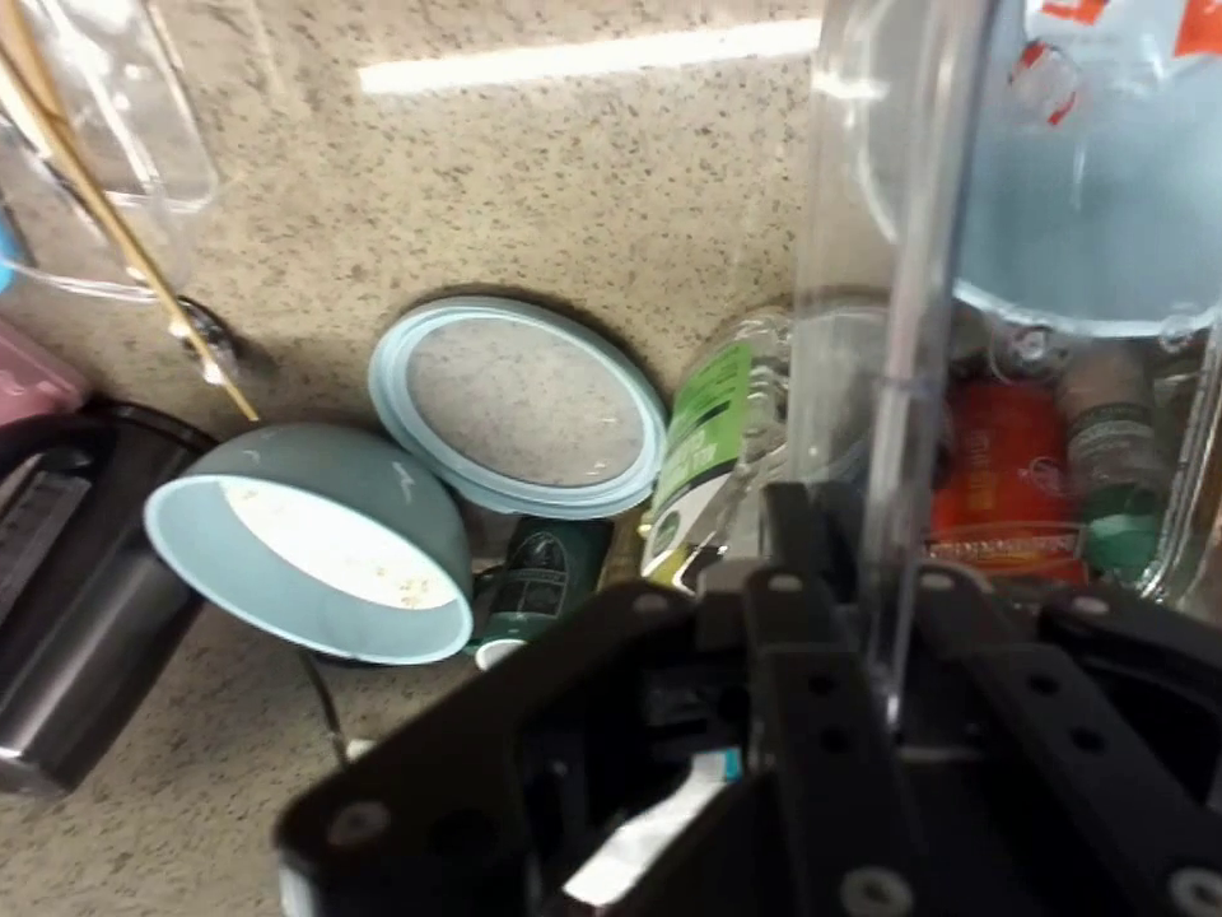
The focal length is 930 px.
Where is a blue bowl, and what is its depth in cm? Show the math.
Location: (308, 494)
Edges: (167, 483), (469, 584)
Span in the image = sqrt((469 - 167)^2 + (584 - 483)^2) = 318 px
Actual span: about 19.5 cm
Depth = focal length * actual span / span in the image = 930 * 19.5 / 318 = 57.0 cm
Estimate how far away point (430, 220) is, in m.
0.48
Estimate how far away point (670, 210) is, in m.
0.45
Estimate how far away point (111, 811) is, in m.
0.73
